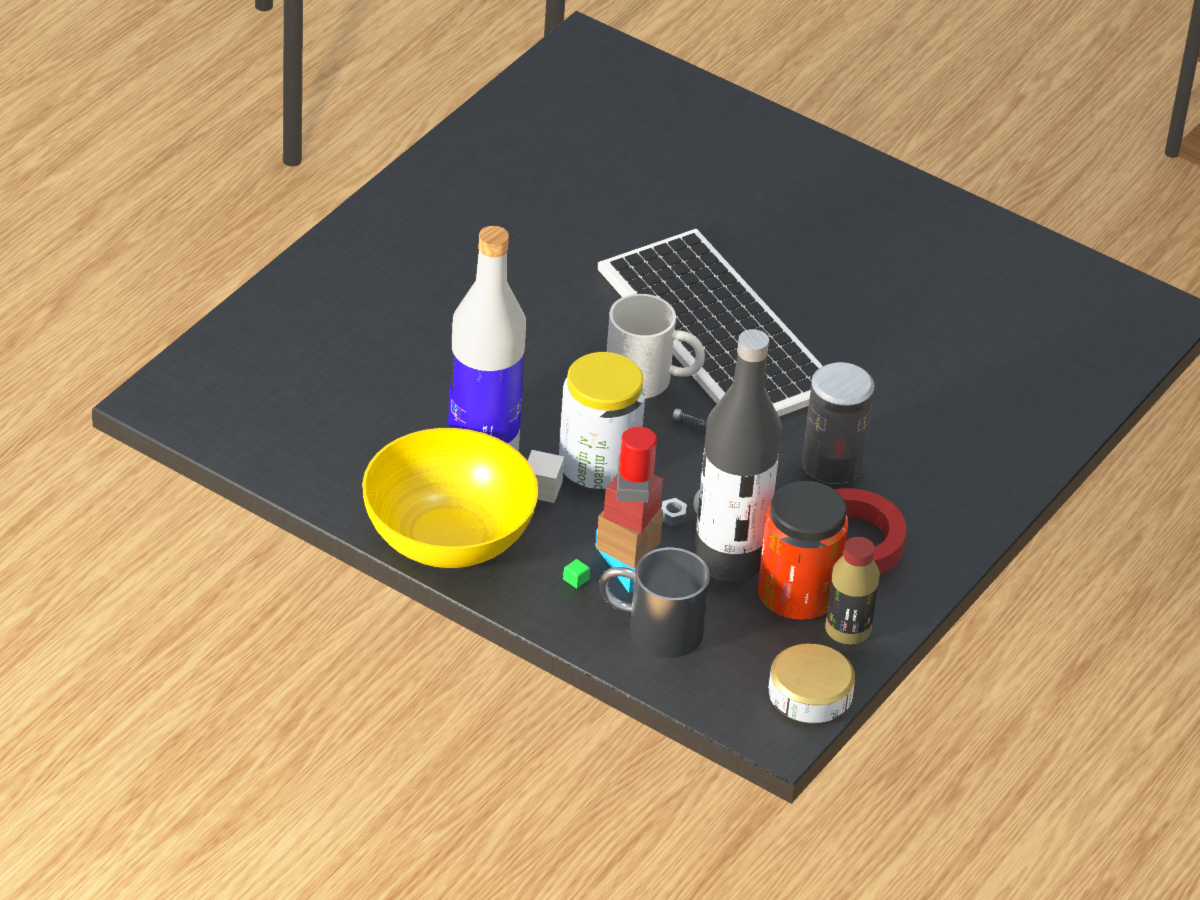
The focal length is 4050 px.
the depth at the surface at (826, 401)?
A) 8.6m
B) 4.2m
B) 4.2m

the depth at the mug at (664, 601)?
A) 2.2m
B) 1.1m
C) 4.1m
D) 0.6m
C) 4.1m

the depth at the surface at (379, 490)?
A) 2.3m
B) 4.2m
B) 4.2m

the depth at the bottle at (853, 593)?
A) 4.1m
B) 8.2m
C) 16.5m
A) 4.1m

the depth at the surface at (218, 565)?
A) 3.3m
B) 5.3m
B) 5.3m

the depth at the jar at (801, 548)?
A) 6.0m
B) 4.1m
B) 4.1m

Please give distance of the surface at (826, 401) from the jar at (801, 548).
A) 0.1m
B) 0.2m
B) 0.2m

Which is nearest the camera out of the surface at (927, 658) and the surface at (530, 485)?
A) the surface at (927, 658)
B) the surface at (530, 485)
B) the surface at (530, 485)

